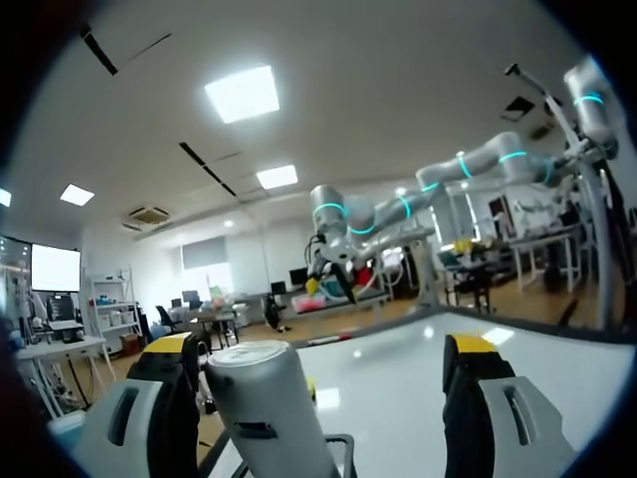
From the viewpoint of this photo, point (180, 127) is 1528 millimetres away.
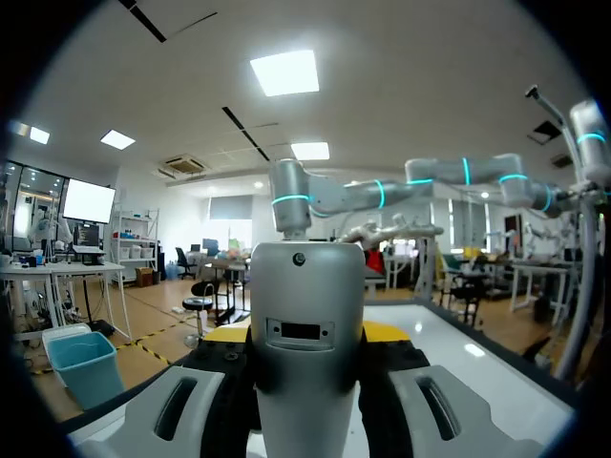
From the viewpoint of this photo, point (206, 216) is 5299 millimetres away.
